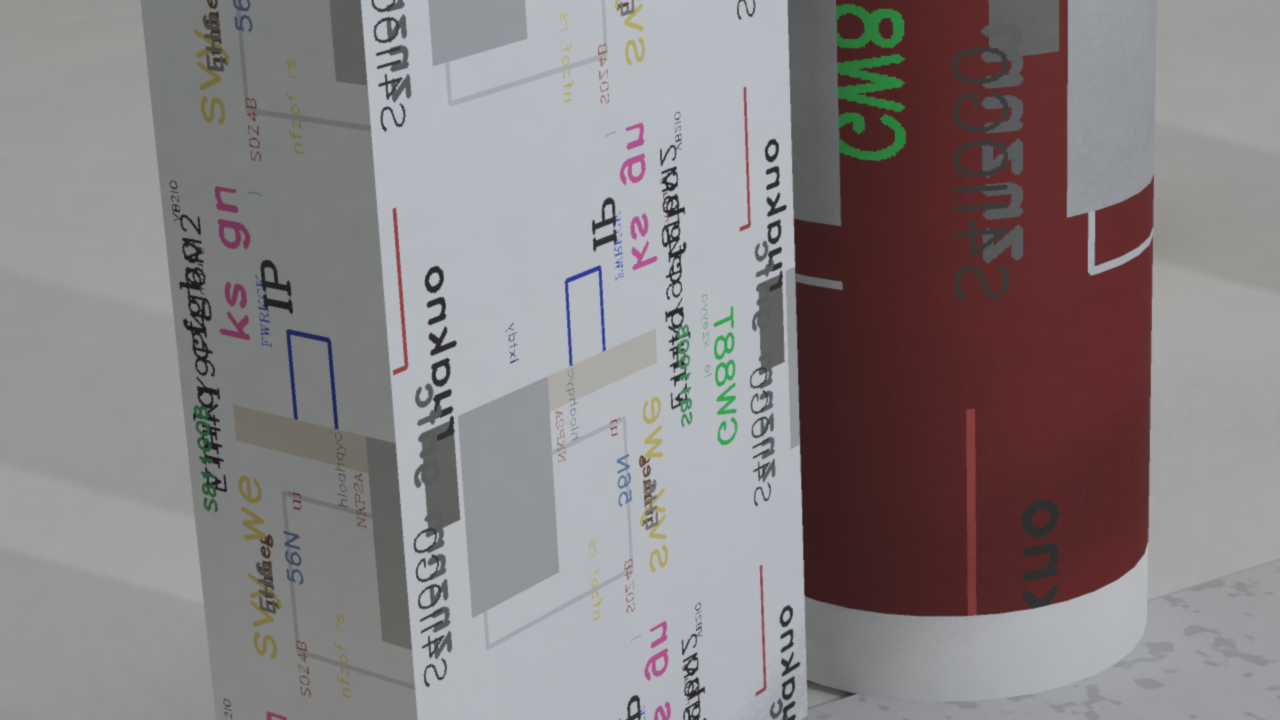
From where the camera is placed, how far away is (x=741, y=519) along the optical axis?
38.9 centimetres

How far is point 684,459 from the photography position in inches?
14.77

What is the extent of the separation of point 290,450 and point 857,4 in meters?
0.12

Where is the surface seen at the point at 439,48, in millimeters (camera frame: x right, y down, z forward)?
(-24, -37, 321)

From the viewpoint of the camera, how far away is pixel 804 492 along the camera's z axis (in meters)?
0.43

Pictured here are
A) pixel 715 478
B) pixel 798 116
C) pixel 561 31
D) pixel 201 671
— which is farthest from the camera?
pixel 201 671

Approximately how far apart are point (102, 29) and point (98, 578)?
0.55 m

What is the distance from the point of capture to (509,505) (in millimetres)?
346

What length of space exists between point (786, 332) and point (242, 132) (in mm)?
97

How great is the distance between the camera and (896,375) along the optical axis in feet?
1.38

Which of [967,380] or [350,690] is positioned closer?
[350,690]

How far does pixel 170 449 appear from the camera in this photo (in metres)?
0.57

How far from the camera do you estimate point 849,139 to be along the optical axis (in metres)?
0.41

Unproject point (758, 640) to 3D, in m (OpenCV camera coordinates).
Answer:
(0.018, 0.041, 0.398)

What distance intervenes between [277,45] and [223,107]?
0.01m

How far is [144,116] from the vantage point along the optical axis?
34.41 inches

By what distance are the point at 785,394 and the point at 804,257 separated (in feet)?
0.12

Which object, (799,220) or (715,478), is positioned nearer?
(715,478)

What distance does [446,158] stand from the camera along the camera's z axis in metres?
0.33

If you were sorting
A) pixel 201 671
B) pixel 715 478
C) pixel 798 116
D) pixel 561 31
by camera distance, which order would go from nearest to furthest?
pixel 561 31, pixel 715 478, pixel 798 116, pixel 201 671

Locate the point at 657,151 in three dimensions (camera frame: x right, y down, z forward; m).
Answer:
(0.002, -0.028, 0.359)

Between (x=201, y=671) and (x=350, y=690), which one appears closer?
(x=350, y=690)
